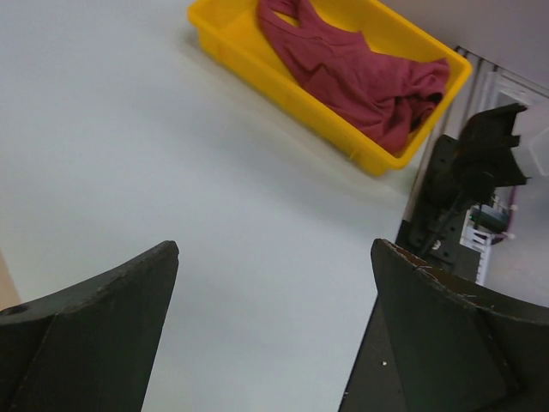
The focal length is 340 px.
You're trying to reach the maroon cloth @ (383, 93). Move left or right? Right.
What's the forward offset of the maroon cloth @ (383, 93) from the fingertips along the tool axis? 360 mm.
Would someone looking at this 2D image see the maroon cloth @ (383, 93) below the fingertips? No.
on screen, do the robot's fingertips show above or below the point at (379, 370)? Above.
